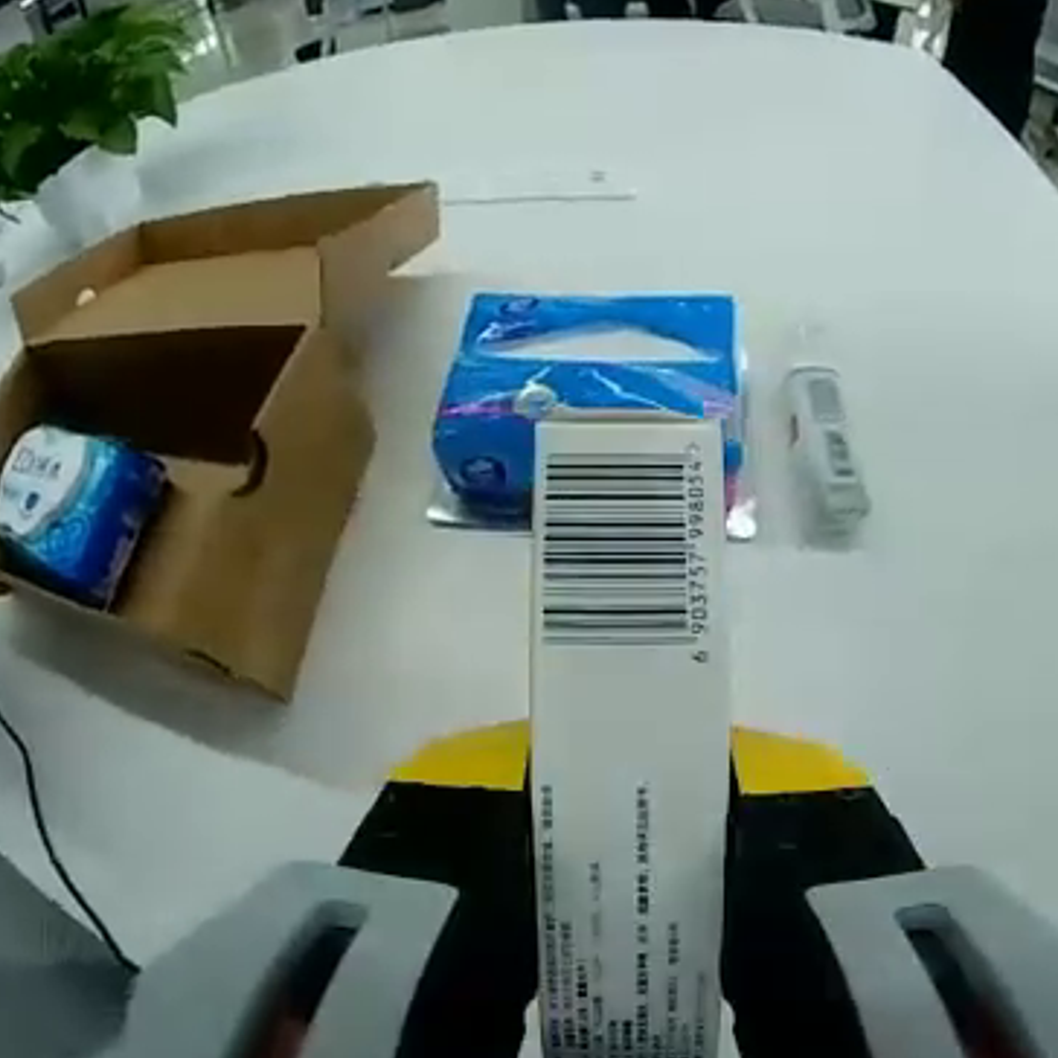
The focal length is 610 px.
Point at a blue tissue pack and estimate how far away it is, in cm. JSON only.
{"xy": [495, 396], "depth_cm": 25.5}
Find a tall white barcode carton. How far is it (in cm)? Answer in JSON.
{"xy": [632, 690], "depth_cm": 7.9}
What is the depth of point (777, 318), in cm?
36.6
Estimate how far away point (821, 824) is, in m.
0.071
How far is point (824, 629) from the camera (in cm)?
25.1
